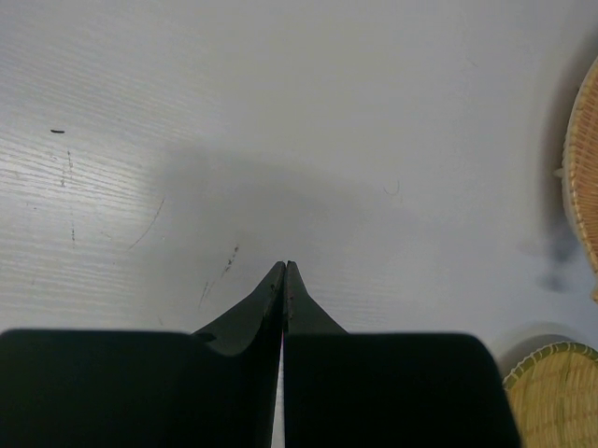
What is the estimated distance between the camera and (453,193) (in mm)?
291

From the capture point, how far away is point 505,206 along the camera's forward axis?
310 mm

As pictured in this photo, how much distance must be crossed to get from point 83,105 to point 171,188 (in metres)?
0.065

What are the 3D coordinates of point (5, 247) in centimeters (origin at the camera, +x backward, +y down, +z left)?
(-19.6, 1.1, 15.9)

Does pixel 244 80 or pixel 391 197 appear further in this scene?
pixel 391 197

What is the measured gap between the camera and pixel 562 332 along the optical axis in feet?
1.141

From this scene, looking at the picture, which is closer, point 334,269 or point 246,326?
point 246,326

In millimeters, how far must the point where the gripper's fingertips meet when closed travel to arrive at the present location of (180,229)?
102

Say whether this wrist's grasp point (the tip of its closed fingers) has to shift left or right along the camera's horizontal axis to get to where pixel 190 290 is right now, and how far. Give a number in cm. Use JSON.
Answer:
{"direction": "left", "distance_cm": 6.2}

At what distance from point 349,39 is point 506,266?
228 millimetres

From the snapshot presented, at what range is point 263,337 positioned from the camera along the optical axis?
2.93 inches

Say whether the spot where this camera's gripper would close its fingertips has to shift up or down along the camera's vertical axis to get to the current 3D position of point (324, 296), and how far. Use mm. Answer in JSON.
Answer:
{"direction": "down", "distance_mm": 32}

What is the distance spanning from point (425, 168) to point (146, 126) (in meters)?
0.198

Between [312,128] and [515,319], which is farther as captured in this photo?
[515,319]

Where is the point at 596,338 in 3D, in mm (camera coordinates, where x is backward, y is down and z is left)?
(-365, 111, -299)

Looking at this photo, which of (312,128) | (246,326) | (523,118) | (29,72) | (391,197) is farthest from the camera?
(523,118)

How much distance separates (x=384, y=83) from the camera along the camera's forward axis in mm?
262

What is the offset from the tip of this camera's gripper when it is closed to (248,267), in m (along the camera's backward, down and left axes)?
(-0.092, 0.010, 0.027)

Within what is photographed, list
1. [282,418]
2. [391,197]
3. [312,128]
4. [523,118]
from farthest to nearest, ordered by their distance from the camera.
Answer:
[523,118] → [391,197] → [312,128] → [282,418]

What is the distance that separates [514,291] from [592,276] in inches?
4.03

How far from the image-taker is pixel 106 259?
213 mm

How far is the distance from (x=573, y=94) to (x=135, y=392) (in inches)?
16.26

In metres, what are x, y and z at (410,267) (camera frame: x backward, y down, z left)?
(-0.284, 0.031, -0.086)

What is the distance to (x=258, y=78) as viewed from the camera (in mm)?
233

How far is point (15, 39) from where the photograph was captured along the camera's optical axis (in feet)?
0.622

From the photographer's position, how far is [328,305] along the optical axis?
264 mm

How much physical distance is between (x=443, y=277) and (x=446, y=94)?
14.3 centimetres
